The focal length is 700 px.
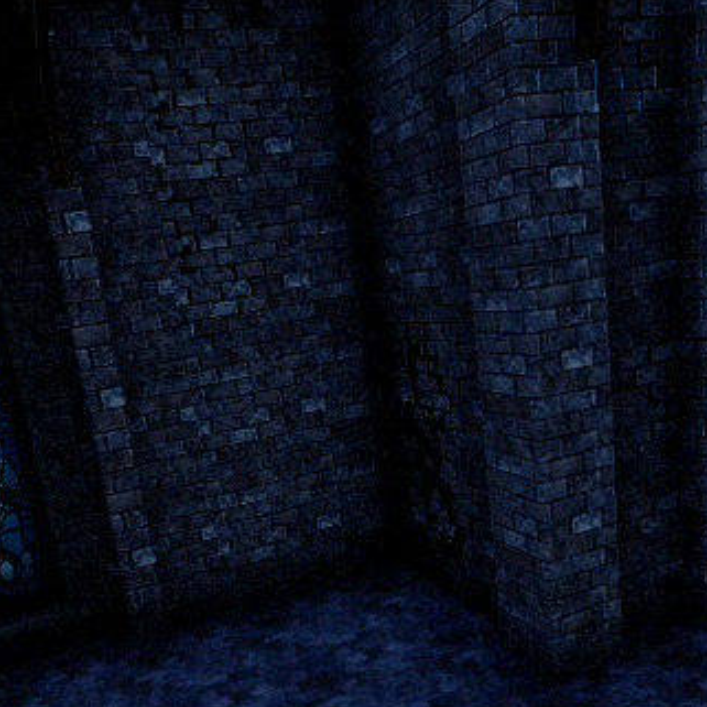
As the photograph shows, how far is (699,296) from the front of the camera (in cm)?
702

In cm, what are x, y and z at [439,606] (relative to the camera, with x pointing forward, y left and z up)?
(813, -98, -297)

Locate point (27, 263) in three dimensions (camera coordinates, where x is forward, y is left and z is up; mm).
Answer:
(7507, 3598, 986)

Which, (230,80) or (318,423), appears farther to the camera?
(318,423)

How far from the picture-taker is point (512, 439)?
658cm

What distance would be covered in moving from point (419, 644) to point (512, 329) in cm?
347

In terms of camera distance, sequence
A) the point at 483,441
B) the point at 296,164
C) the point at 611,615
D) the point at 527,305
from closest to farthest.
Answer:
1. the point at 527,305
2. the point at 611,615
3. the point at 483,441
4. the point at 296,164

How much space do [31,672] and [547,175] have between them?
734cm

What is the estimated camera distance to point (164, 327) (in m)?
8.01

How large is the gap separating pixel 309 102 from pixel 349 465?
444cm

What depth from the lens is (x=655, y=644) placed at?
7.01 meters

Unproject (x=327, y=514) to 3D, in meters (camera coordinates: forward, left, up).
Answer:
(9.04, 0.37, -2.11)

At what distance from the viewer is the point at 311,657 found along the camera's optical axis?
722 cm

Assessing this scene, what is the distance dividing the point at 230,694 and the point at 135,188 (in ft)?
18.0

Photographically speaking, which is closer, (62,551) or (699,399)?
(699,399)

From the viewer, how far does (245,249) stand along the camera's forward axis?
27.6ft

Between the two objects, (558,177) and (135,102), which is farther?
(135,102)

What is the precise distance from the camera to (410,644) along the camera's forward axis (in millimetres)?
7342

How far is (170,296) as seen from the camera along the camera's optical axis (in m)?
8.03

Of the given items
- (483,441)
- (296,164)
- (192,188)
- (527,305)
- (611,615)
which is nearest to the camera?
(527,305)

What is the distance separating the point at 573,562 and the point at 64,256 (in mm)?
5956

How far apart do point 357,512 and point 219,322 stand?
3112 mm

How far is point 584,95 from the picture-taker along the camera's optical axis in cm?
624
